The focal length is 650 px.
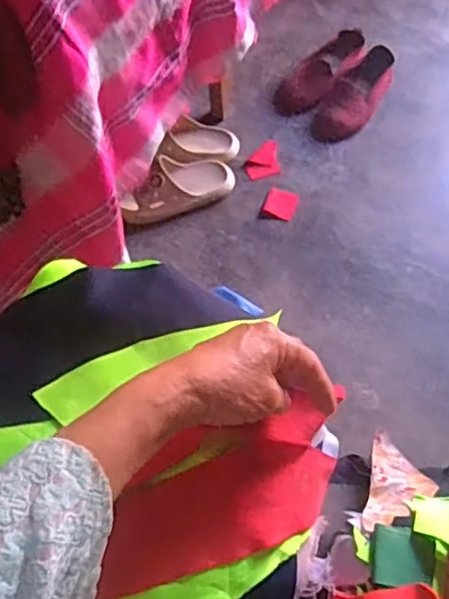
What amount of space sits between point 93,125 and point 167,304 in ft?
0.83

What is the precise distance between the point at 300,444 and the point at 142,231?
27.93 inches

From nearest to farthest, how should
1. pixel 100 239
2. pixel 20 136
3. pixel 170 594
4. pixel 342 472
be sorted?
pixel 170 594 → pixel 20 136 → pixel 100 239 → pixel 342 472

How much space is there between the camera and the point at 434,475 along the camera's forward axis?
0.90 meters

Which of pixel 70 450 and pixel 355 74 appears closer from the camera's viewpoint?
pixel 70 450

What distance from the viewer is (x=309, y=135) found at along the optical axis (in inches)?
49.31

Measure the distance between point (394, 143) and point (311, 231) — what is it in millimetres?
272

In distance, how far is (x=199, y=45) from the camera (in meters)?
0.82

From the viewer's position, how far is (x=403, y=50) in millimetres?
1368

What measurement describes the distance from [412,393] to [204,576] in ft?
2.04

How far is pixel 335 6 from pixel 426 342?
82.8 cm

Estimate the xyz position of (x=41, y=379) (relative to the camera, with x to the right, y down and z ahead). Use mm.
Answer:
(-139, 61, 495)

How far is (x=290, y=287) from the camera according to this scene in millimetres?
1070

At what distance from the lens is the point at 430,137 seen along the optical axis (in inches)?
49.29

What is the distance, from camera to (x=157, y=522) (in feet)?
1.47

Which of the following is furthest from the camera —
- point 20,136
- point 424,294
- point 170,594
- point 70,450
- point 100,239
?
point 424,294

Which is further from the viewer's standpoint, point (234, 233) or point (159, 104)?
point (234, 233)

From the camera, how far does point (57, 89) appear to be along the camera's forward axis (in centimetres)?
64.5

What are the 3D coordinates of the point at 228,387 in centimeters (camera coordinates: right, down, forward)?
(0.2, 5.2, 37.9)

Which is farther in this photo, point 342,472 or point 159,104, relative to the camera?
point 342,472

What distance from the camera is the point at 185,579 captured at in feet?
1.41

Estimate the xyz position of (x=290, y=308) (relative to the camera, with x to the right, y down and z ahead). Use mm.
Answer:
(108, 16, 1051)

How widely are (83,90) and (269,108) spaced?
0.70 metres
